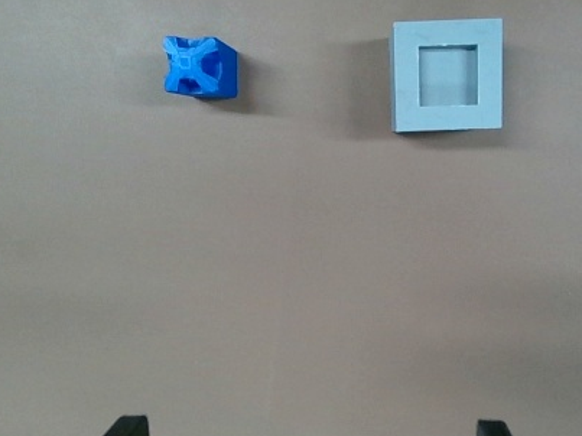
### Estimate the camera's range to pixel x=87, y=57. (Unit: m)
0.56

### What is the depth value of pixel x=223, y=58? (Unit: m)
0.51

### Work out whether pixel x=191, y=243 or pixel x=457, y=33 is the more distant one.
pixel x=191, y=243

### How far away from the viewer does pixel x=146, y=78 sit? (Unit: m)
0.56

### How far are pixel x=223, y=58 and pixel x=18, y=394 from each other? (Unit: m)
0.42

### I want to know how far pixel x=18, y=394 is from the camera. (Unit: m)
0.63

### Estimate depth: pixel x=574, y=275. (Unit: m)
0.54

